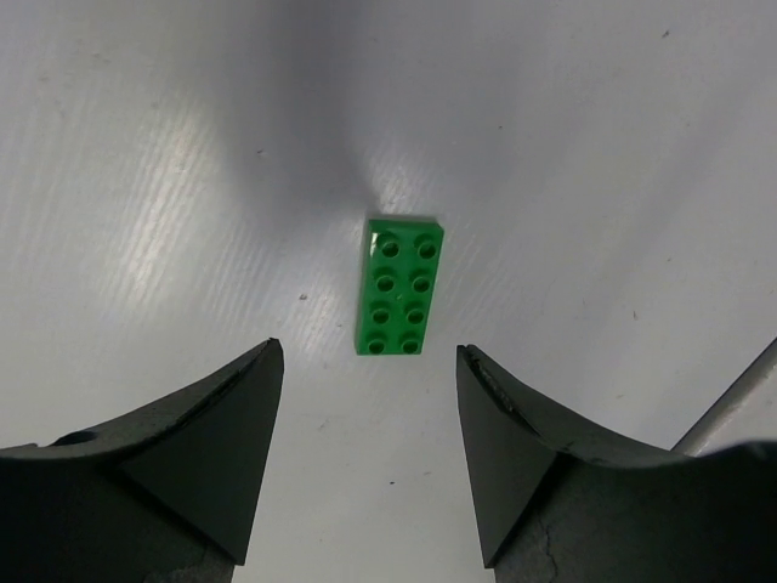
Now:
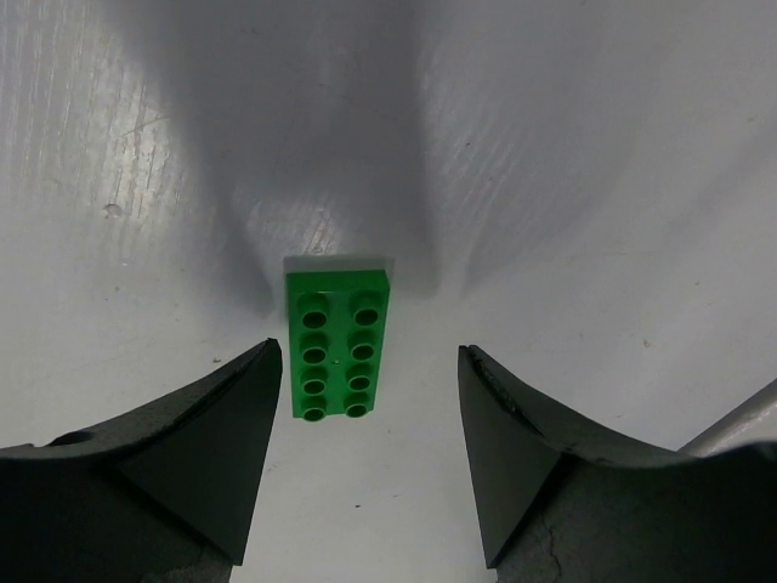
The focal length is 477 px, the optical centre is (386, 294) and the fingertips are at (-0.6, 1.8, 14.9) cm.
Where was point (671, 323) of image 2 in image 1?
[654, 297]
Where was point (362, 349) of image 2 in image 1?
[421, 282]
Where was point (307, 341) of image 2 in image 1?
[381, 270]
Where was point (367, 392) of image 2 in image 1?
[418, 332]
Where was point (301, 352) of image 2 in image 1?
[375, 280]
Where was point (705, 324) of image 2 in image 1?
[681, 301]
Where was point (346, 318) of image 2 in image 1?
[410, 255]
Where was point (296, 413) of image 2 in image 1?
[361, 348]
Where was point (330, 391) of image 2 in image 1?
[390, 326]
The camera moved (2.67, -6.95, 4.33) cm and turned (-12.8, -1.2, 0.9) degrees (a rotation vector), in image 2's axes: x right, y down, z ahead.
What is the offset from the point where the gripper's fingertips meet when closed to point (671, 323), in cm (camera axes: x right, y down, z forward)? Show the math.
In image 1: (654, 297)
Lens distortion: small
Corrected for the turn = (654, 297) rotated by (12.8, 1.2, -0.9) degrees = (673, 184)
Parallax in y = 184 - 323 = -139 px
Pixels from centre = 184 - 294 = -110 px
Depth = (focal length × move down - pixels from centre × move ahead) / parallax = (477 × (-6.95) - (-110) × 4.33) / (-139) = (-3315.15 - (-476.3)) / (-139) = -2838.85 / (-139) = 20.4 cm
Right of the camera = (x - centre x) × depth / focal length = (671 - 386) × 20.4 / 477 = 12.2 cm
Down from the camera = (y - centre y) × depth / focal length = (323 - 294) × 20.4 / 477 = 1.2 cm
From the fingertips = (right, down, depth) - fingertips = (12.2, 1.2, 20.4) - (-0.6, 1.8, 14.9) = (12.8, -0.6, 5.5) cm
Between the fingers? no
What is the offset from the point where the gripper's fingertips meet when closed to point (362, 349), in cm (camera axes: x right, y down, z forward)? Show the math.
In image 1: (421, 282)
Lens distortion: small
Corrected for the turn = (421, 282) rotated by (12.8, 1.2, -0.9) degrees = (431, 172)
Parallax in y = 172 - 349 = -177 px
Pixels from centre = 172 - 294 = -122 px
Depth = (focal length × move down - pixels from centre × move ahead) / parallax = (477 × (-6.95) - (-122) × 4.33) / (-177) = (-3315.15 - (-528.26)) / (-177) = -2786.89 / (-177) = 15.7 cm
Right of the camera = (x - centre x) × depth / focal length = (362 - 386) × 15.7 / 477 = -0.8 cm
Down from the camera = (y - centre y) × depth / focal length = (349 - 294) × 15.7 / 477 = 1.8 cm
From the fingertips = (right, down, depth) - fingertips = (-0.8, 1.8, 15.7) - (-0.6, 1.8, 14.9) = (-0.2, 0.0, 0.8) cm
Between the fingers? maybe
